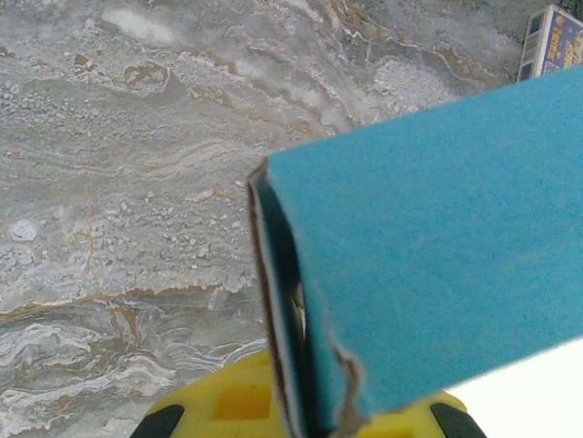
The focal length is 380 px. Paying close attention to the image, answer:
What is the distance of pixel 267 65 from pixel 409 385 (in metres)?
0.20

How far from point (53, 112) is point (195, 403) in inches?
6.82

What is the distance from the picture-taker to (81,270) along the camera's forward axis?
0.19 metres

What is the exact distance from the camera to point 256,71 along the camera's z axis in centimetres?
21.3

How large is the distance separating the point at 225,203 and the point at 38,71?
107 millimetres

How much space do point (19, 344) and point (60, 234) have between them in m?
0.05

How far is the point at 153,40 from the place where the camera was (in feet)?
0.64

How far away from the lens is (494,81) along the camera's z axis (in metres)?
0.27

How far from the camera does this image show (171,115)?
0.654ft

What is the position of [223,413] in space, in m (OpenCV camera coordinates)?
(-0.012, 0.033, 0.065)

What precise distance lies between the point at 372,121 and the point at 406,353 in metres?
0.21

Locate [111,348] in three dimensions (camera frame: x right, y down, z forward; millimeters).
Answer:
(-90, 65, 192)

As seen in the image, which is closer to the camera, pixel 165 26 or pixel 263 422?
pixel 263 422

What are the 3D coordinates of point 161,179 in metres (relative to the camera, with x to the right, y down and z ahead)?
(-0.067, -0.021, 0.198)

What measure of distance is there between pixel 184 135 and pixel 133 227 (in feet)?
0.18

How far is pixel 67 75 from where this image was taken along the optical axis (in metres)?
0.18

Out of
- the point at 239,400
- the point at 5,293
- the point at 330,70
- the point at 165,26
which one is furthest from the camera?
the point at 330,70

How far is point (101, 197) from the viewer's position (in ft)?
0.62

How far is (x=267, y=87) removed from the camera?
0.22 m

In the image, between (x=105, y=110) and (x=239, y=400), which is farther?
(x=105, y=110)

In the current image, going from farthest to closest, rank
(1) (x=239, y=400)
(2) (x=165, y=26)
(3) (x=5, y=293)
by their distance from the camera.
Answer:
(2) (x=165, y=26) > (3) (x=5, y=293) > (1) (x=239, y=400)

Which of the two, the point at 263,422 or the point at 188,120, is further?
the point at 188,120

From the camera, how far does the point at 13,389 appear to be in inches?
7.03
